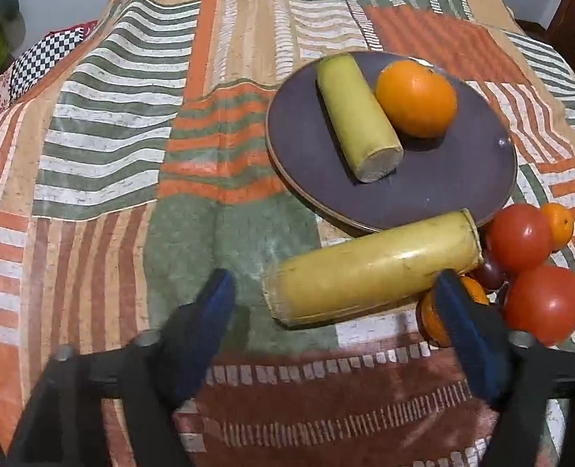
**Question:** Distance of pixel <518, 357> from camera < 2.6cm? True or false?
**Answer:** false

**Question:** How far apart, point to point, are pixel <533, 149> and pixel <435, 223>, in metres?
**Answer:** Roughly 0.173m in a straight line.

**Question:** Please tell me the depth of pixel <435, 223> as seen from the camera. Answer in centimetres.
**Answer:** It's about 14.2cm away.

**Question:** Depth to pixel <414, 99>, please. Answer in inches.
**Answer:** 7.4in.

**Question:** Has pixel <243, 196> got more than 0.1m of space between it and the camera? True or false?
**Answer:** true

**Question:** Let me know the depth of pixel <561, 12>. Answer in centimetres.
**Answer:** 108.6cm or so.

